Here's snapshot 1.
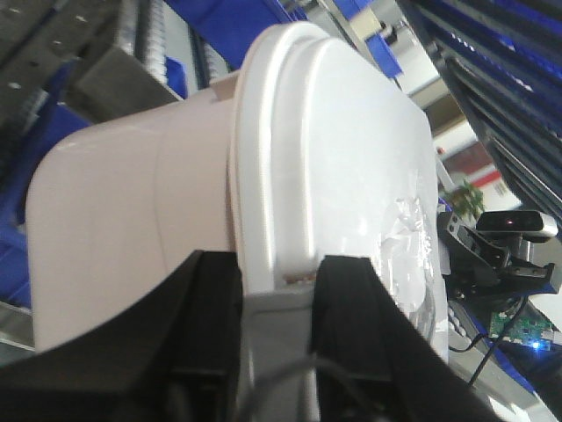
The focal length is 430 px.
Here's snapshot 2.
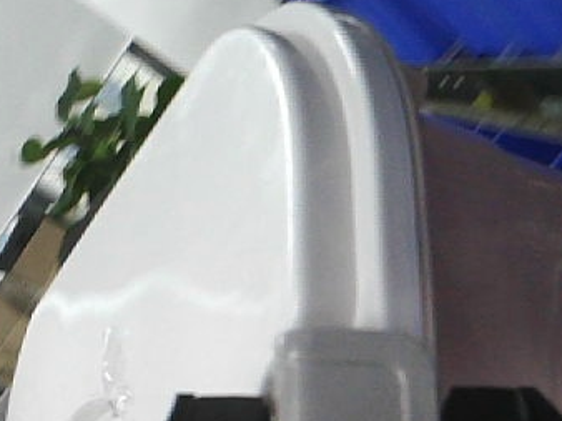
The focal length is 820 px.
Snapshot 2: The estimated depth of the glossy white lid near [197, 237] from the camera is 165 mm.
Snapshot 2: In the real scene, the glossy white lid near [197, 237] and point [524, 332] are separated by 66 mm, point to point.
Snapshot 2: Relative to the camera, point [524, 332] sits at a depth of 141 mm.
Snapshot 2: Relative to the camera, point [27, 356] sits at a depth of 308 mm.
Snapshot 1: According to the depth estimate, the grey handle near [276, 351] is 110 mm from the camera.
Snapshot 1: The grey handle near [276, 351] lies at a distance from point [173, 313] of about 42 mm.
